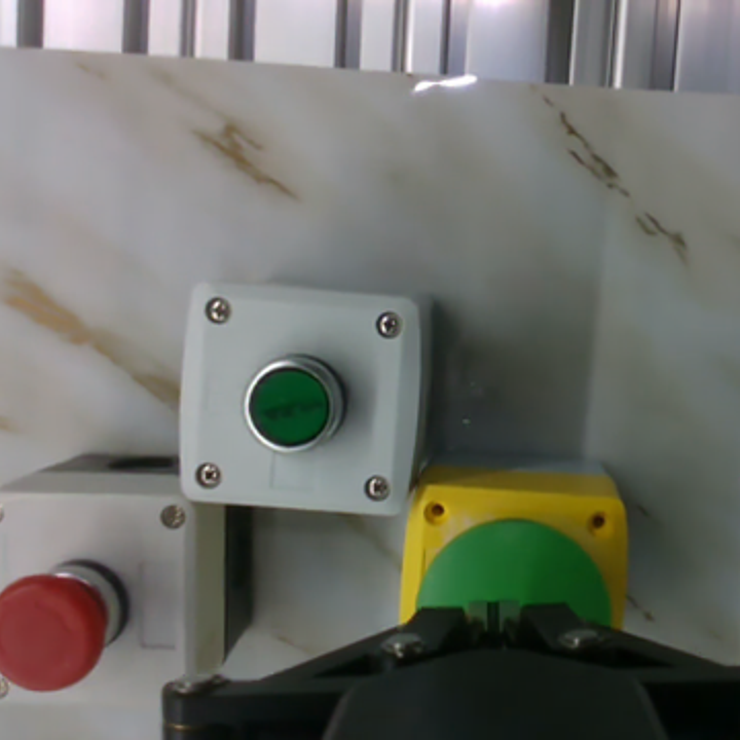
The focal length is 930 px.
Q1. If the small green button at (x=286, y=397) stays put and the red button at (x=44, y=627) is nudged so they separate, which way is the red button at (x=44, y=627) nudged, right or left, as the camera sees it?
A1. left

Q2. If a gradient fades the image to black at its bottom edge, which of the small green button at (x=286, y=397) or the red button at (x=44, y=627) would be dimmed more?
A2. the red button

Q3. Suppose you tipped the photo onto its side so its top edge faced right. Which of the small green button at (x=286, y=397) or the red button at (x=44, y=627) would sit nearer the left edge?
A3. the red button

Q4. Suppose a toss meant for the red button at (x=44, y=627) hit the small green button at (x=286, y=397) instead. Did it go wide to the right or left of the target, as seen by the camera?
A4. right

